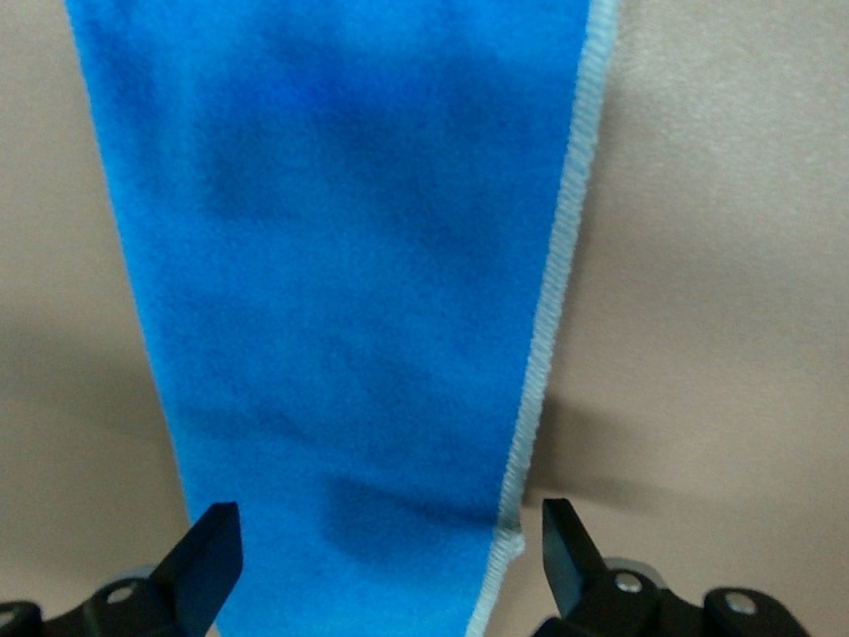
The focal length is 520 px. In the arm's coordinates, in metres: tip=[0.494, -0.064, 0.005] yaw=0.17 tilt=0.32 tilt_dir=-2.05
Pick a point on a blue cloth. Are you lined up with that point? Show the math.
Blue cloth: pixel (334, 171)
Going straight down, the gripper lands at: (393, 506)
Offset right in the picture ~ -0.013 m
Offset up in the picture ~ 0.103 m
Picture right, in the arm's axes = (cos(yaw), sin(yaw)) = (cos(0.17), sin(0.17)) = (0.986, 0.169)
Picture up, in the arm's axes = (-sin(yaw), cos(yaw)) = (-0.169, 0.986)
Move = offset right * picture right + offset up * picture up = -0.013 * (0.986, 0.169) + 0.103 * (-0.169, 0.986) = (-0.030, 0.099) m
Goal = tip + move = (0.494, -0.064) + (-0.030, 0.099) = (0.464, 0.035) m
Length of the move = sqrt((-0.030)**2 + 0.099**2) = 0.103 m
Lined up (within 0.02 m)? 0.103 >= 0.02, so no
